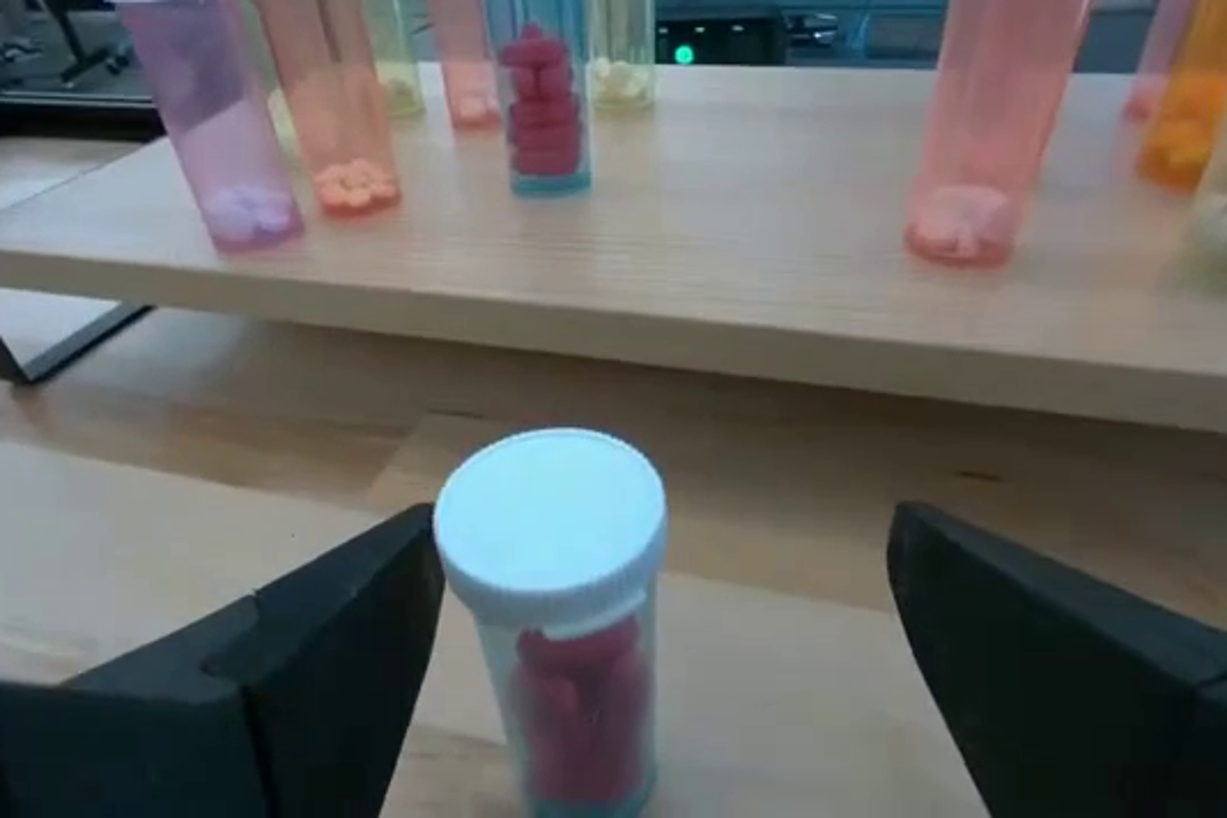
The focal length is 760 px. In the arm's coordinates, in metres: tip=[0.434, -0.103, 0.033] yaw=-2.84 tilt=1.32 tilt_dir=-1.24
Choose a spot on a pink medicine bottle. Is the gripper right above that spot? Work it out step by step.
Pink medicine bottle: pixel (1014, 28)
Going straight down, the gripper lands at: (673, 726)
Gap right in the picture ~ 0.073 m
Gap up in the picture ~ 0.076 m
Picture right, in the arm's axes = (cos(yaw), sin(yaw)) = (cos(-2.84), sin(-2.84)) = (-0.955, -0.297)
Picture up, in the arm's axes = (-sin(yaw), cos(yaw)) = (0.297, -0.955)
Move = gap right * picture right + gap up * picture up = 0.073 * (-0.955, -0.297) + 0.076 * (0.297, -0.955) = (-0.047, -0.094) m
Target = tip + move = (0.434, -0.103) + (-0.047, -0.094) = (0.387, -0.197) m
Length of the move = sqrt((-0.047)**2 + (-0.094)**2) = 0.105 m
Lined up (within 0.02 m)? 0.105 >= 0.02, so no
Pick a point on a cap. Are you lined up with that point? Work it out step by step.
Cap: pixel (550, 508)
Going straight down, the gripper lands at: (673, 726)
Gap right in the picture ~ -0.014 m
Gap up in the picture ~ -0.011 m (measured in the arm's xy plane; from this camera angle, the point appears above the landing spot)
Picture right, in the arm's axes = (cos(yaw), sin(yaw)) = (cos(-2.84), sin(-2.84)) = (-0.955, -0.297)
Picture up, in the arm's axes = (-sin(yaw), cos(yaw)) = (0.297, -0.955)
Move = gap right * picture right + gap up * picture up = -0.014 * (-0.955, -0.297) + (-0.011) * (0.297, -0.955) = (0.010, 0.015) m
Target = tip + move = (0.434, -0.103) + (0.010, 0.015) = (0.444, -0.088) m
Length of the move = sqrt(0.010**2 + 0.015**2) = 0.018 m
Lined up (within 0.02 m)? 0.018 < 0.02, so yes
